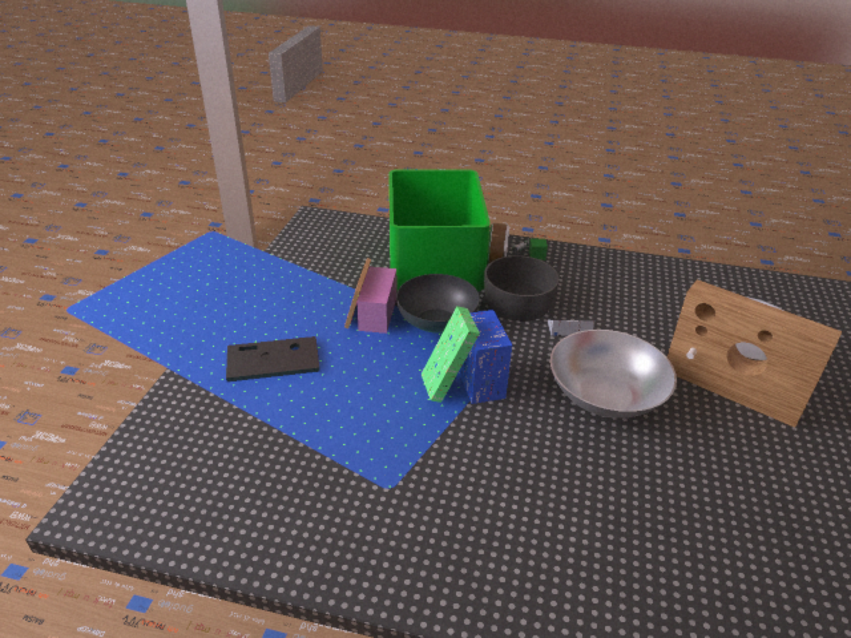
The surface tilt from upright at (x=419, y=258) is 0 degrees.
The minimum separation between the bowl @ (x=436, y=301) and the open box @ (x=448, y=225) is 0.9 inches.
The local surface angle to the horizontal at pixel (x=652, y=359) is 61 degrees.
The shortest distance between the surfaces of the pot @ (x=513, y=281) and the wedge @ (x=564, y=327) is 0.4 inches.
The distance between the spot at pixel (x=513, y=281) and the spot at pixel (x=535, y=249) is 4.0 inches.
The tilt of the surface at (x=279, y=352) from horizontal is 0 degrees.
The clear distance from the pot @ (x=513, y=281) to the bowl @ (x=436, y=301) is 1.0 inches.
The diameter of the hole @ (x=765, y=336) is 0.8 inches.
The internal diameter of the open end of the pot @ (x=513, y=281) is 4.8 inches.
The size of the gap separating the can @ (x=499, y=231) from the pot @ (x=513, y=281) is 0.7 inches.
